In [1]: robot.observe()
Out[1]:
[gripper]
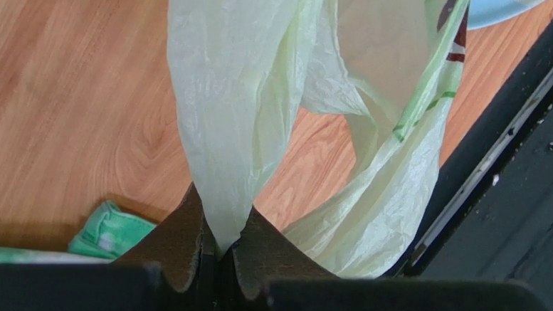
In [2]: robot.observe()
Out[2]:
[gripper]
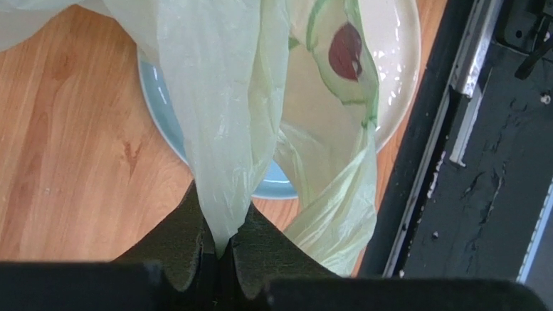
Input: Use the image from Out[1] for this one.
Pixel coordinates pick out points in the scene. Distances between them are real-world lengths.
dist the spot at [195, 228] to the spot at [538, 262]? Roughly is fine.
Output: 343 millimeters
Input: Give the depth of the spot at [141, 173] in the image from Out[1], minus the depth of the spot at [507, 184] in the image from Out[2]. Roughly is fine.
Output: -148 millimeters
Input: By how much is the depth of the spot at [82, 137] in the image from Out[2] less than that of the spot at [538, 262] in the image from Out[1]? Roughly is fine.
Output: 68 millimeters
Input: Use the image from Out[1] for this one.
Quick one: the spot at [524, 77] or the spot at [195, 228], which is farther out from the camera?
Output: the spot at [524, 77]
